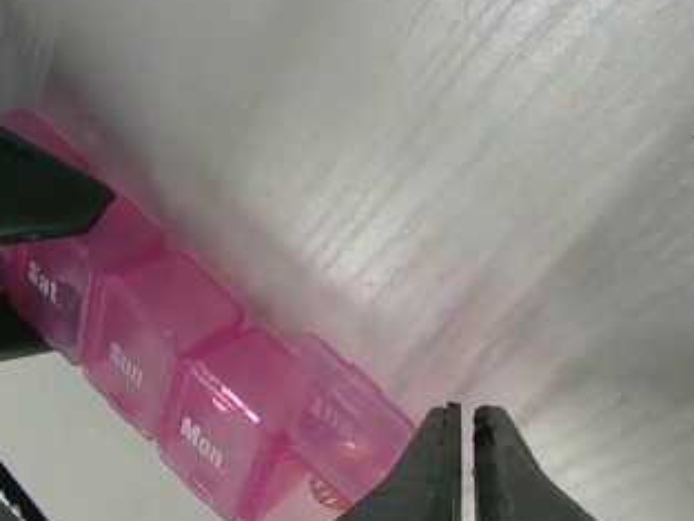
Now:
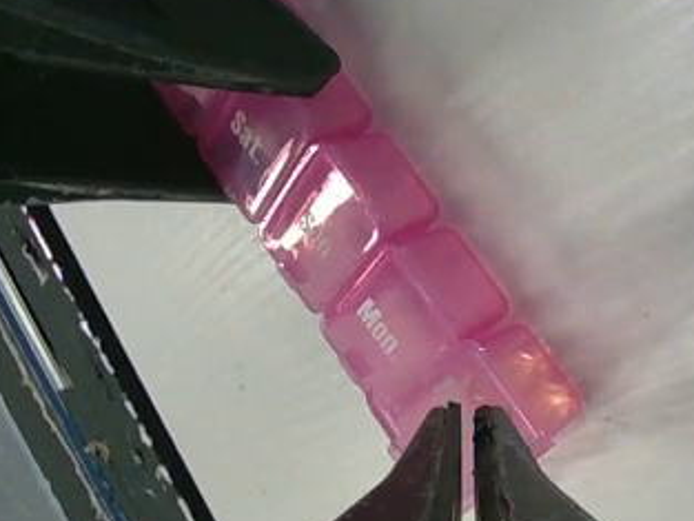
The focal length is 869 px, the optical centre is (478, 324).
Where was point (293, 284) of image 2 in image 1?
[126, 417]
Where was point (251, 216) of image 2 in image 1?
[75, 358]
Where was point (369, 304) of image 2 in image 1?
[187, 422]
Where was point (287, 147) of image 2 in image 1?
[88, 285]
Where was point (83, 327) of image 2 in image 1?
[0, 497]
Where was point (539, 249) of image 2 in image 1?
[340, 331]
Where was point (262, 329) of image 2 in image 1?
[143, 464]
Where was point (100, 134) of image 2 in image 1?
out of view
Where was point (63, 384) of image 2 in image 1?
out of view
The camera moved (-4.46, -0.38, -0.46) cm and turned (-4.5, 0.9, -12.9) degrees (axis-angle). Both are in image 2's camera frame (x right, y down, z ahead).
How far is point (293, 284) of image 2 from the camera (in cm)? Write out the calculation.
In image 1: (126, 417)
Lens distortion: small
Corrected for the turn = (126, 417) rotated by (4.5, -0.9, 12.9) degrees = (106, 267)
Parallax in x = 106 - 293 = -187 px
Pixels from centre = 106 - 478 = -372 px
Depth = (focal length * move right - pixels from centre * move ahead) / parallax = (869 * (-4.46) - (-372) * (-0.46)) / (-187) = (-3875.74 - 171.12) / (-187) = -4046.86 / (-187) = 21.6 cm
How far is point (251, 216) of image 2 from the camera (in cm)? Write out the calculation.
In image 1: (75, 358)
Lens distortion: small
Corrected for the turn = (75, 358) rotated by (4.5, -0.9, 12.9) degrees = (67, 197)
Parallax in x = 67 - 251 = -184 px
Pixels from centre = 67 - 478 = -411 px
Depth = (focal length * move right - pixels from centre * move ahead) / parallax = (869 * (-4.46) - (-411) * (-0.46)) / (-184) = (-3875.74 - 189.06) / (-184) = -4064.8 / (-184) = 22.1 cm
